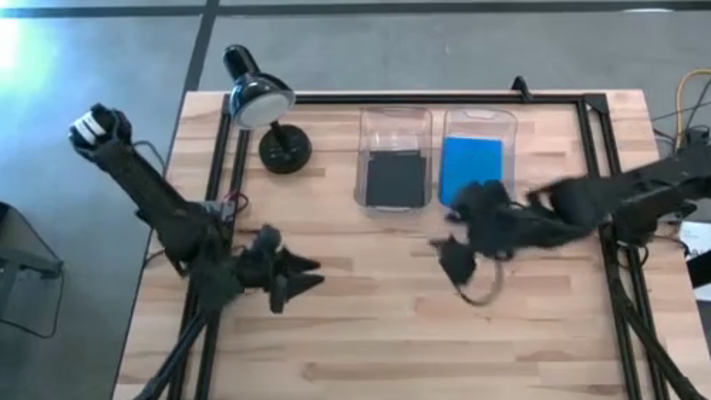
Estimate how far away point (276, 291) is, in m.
0.722
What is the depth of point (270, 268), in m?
0.777
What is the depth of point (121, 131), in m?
0.741
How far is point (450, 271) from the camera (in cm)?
67.4
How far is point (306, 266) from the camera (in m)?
0.857
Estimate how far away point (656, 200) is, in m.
0.797
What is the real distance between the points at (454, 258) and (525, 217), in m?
0.130
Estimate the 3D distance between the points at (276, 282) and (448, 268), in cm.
27.8
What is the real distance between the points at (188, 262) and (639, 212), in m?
0.812
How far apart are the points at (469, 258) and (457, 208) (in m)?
0.082
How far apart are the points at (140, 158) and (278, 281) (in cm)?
34.4
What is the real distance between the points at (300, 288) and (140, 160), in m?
0.368
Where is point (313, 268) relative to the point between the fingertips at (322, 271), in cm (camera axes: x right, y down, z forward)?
-1.9, -0.2, 1.6
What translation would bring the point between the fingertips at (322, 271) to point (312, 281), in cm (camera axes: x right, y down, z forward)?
-1.1, 0.9, -3.8
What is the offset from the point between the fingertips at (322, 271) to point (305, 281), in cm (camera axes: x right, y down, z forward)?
-2.2, 0.7, -4.6
